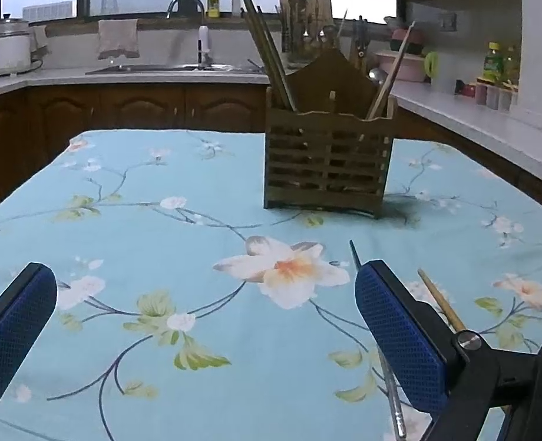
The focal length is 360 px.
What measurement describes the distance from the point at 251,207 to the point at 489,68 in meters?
1.259

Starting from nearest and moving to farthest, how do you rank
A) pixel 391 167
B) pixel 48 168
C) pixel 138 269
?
pixel 138 269 → pixel 48 168 → pixel 391 167

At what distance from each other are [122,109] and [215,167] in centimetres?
98.7

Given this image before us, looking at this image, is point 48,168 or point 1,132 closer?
point 48,168

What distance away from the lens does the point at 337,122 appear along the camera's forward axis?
14.76 inches

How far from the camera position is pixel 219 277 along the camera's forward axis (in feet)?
0.979

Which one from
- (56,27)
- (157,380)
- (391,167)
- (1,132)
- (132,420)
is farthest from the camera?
(56,27)

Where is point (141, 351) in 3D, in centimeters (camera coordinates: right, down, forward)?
(-7.9, 8.7, 21.6)

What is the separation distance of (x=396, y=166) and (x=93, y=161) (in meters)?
0.492

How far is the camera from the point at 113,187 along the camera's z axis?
0.432 m

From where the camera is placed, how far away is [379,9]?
6.070 feet

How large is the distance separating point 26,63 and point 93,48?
1.277ft

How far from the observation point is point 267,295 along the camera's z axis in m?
0.284

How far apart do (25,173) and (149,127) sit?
61.3 cm

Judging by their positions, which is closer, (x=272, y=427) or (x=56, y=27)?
(x=272, y=427)

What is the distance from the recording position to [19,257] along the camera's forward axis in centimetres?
27.3

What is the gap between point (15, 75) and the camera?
1373mm

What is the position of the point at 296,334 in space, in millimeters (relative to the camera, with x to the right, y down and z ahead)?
(20, 80, 248)

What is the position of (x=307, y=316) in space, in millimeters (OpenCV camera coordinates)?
(29, 72, 265)

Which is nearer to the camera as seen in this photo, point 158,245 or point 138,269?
point 138,269

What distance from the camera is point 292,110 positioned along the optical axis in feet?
1.242

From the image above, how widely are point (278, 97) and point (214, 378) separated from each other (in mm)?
287

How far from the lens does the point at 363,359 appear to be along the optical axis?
0.750 ft
